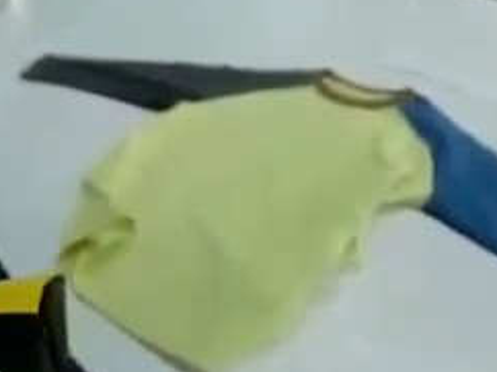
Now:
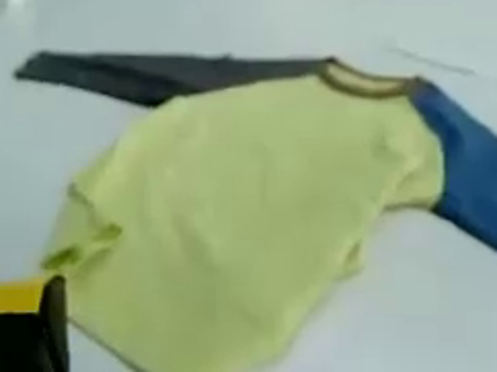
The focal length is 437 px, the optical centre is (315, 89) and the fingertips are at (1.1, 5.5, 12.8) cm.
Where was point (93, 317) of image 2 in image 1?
[110, 302]
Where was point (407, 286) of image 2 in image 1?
[402, 277]
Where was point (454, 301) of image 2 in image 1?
[446, 291]
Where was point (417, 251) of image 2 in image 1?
[412, 248]
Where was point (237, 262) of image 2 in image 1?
[244, 253]
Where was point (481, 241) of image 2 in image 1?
[470, 239]
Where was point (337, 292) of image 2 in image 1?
[340, 284]
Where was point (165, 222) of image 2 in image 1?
[175, 216]
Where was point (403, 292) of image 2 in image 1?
[399, 283]
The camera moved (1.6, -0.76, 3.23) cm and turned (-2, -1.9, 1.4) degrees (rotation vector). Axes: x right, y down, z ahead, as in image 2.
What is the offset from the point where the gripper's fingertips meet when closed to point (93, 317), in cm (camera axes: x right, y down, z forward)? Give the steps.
Same point in image 1: (110, 302)
Lens distortion: too large to triangulate
Estimated depth ≈ 24.8 cm
Right of the camera ≈ -15.6 cm
Down from the camera ≈ 16.0 cm
From the fingertips = (right, down, depth) - fingertips = (-15.6, 16.0, 24.8) - (1.1, 5.5, 12.8) = (-16.7, 10.5, 12.0) cm
Between the fingers? no
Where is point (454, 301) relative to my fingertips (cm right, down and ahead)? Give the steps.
Same point in image 1: (446, 291)
Lens distortion: too large to triangulate
Estimated depth ≈ 27.4 cm
Right of the camera ≈ 10.0 cm
Down from the camera ≈ 15.1 cm
From the fingertips = (right, down, depth) - fingertips = (10.0, 15.1, 27.4) - (1.1, 5.5, 12.8) = (8.9, 9.6, 14.6) cm
Between the fingers? no
